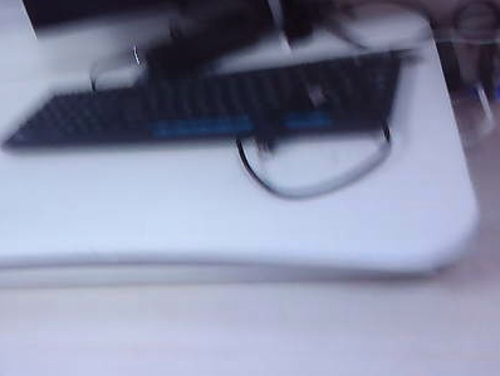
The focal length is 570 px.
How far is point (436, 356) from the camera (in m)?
0.38
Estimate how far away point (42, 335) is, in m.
0.50
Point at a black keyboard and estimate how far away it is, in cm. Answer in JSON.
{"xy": [338, 94], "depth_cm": 53.8}
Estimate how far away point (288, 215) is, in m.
0.45
